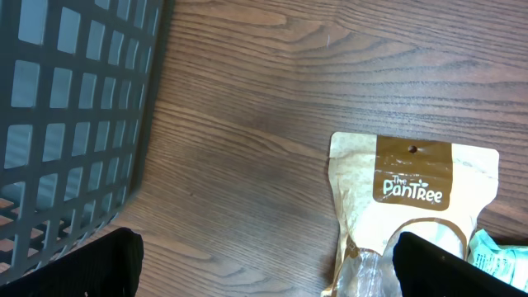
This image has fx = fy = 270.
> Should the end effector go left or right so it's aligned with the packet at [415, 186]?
Confirmed: right.
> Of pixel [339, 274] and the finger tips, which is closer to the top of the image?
The finger tips are closer to the top edge than pixel [339, 274].
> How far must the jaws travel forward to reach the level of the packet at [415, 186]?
Something like 13.6 centimeters.
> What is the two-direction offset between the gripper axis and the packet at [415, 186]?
Shift 13.9 centimeters right and 6.7 centimeters down.
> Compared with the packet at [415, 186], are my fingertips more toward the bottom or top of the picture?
The fingertips are closer to the bottom edge than the packet at [415, 186].
